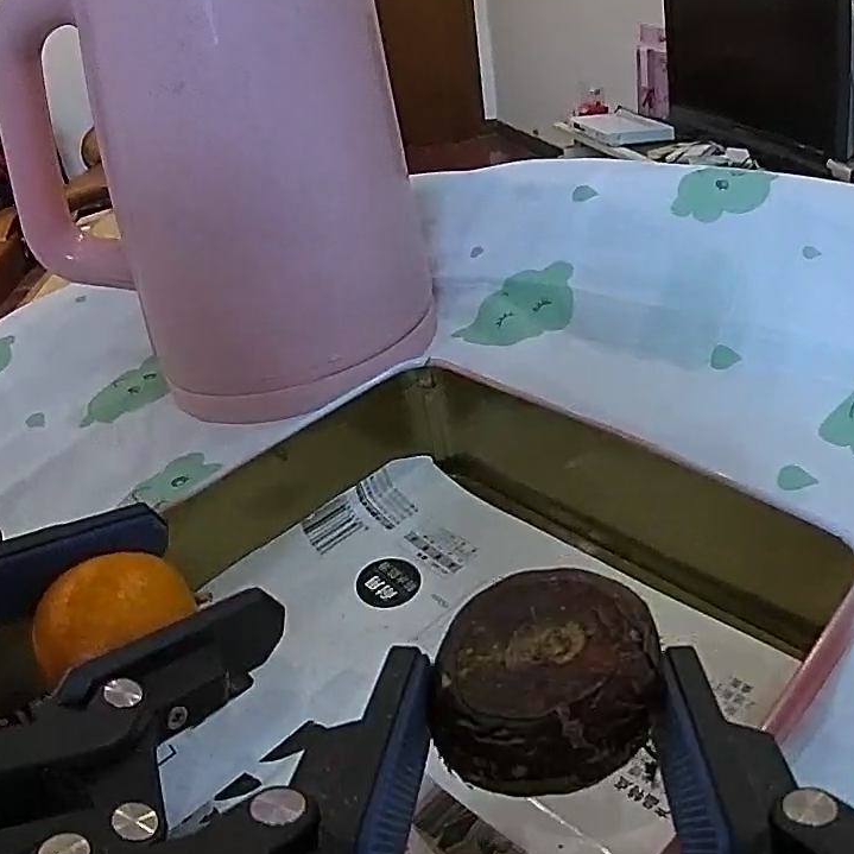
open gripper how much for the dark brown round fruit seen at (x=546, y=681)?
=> 3.5 centimetres
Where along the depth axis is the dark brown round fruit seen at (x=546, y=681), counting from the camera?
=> 10.4 centimetres
